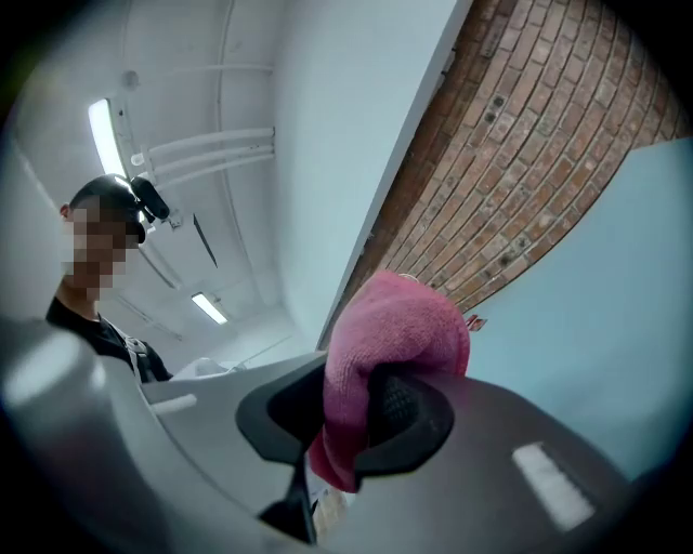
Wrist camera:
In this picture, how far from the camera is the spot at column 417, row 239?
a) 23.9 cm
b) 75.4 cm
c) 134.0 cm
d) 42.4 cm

b

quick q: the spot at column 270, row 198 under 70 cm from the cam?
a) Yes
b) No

b

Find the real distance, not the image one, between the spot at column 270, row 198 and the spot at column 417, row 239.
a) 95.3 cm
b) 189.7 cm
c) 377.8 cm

b

